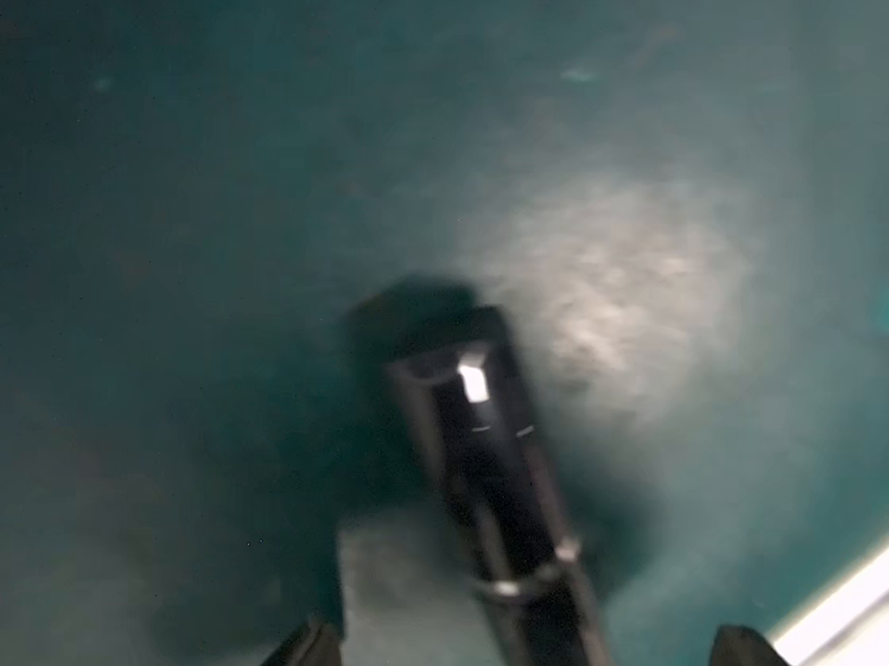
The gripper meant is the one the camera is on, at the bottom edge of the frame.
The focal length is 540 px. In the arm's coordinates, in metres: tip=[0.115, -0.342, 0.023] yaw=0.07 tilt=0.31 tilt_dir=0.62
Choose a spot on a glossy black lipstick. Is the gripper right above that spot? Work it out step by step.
Glossy black lipstick: pixel (502, 521)
Spot straight below the gripper: (526, 656)
Offset right in the image ≈ -0.004 m
Offset up in the image ≈ 0.026 m
Image right, in the arm's axes = (cos(yaw), sin(yaw)) = (cos(0.07), sin(0.07)) = (0.998, 0.070)
Image up, in the arm's axes = (-sin(yaw), cos(yaw)) = (-0.070, 0.998)
Move = offset right × image right + offset up × image up = -0.004 × (0.998, 0.070) + 0.026 × (-0.070, 0.998) = (-0.006, 0.026) m
Goal = tip + move = (0.115, -0.342) + (-0.006, 0.026) = (0.109, -0.316) m
Distance to move = √((-0.006)² + 0.026²) = 0.027 m
Lined up (within 0.02 m)? 0.027 ≥ 0.02, so no
